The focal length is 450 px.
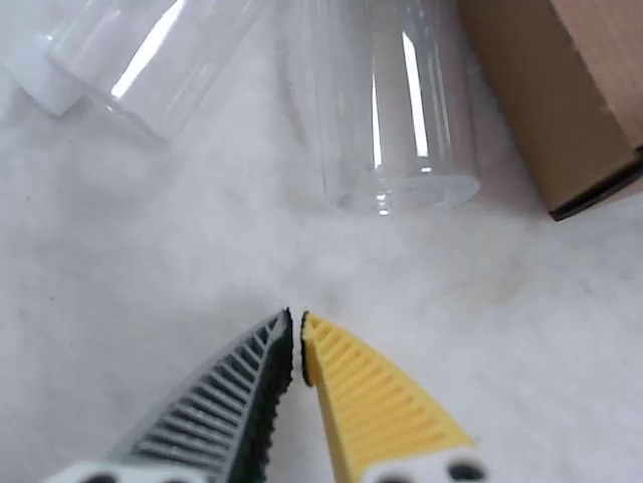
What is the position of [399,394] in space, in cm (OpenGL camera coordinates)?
(1.7, -3.3, -9.8)

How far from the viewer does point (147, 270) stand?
0.15 m

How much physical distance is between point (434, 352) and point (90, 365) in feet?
0.37

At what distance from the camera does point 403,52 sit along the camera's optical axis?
0.15 metres

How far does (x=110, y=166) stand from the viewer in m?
0.16

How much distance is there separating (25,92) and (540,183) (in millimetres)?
187

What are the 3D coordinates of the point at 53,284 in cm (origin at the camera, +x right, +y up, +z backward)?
(-9.5, -1.4, -16.1)

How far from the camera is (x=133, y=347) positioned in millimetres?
153

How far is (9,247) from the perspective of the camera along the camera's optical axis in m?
0.16

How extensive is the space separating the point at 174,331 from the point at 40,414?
5.4 cm

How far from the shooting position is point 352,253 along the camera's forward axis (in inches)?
5.73

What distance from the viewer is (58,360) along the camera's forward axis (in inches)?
6.18

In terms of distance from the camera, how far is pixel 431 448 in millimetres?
84

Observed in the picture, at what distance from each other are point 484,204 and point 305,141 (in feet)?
0.20

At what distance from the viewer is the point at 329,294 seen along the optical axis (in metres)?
0.14

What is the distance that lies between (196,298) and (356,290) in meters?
0.05

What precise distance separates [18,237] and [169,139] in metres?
0.07

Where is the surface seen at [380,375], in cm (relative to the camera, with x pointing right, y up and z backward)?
(1.3, -3.0, -10.4)
